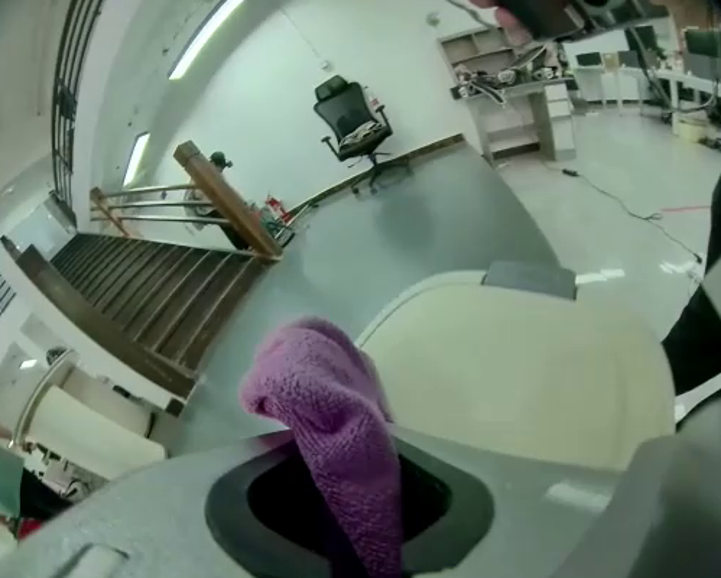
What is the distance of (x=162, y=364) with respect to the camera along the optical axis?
959mm

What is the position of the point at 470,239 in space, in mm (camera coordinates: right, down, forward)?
(448, -211, 853)

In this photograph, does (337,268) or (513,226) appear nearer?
(513,226)

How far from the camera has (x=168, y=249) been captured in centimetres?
201.9

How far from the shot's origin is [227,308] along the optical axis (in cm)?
158.9

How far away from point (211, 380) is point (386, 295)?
1094 millimetres

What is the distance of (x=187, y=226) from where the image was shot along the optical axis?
315.1 cm

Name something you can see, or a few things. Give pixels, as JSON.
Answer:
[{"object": "dark staircase", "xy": [136, 283]}, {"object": "cloth", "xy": [331, 413]}]

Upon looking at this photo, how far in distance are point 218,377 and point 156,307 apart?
3.859 feet

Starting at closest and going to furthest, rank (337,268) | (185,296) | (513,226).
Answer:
(513,226) < (337,268) < (185,296)

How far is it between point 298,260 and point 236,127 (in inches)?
87.36

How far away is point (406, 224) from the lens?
119.6 cm

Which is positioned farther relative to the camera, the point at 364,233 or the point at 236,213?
the point at 236,213

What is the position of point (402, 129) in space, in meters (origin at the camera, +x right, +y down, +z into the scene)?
(0.443, -1.672, 2.053)

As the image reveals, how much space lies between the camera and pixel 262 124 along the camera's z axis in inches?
86.81

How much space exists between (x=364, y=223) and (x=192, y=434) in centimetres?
162.5

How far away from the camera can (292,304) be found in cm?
118.2

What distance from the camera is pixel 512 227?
779 mm
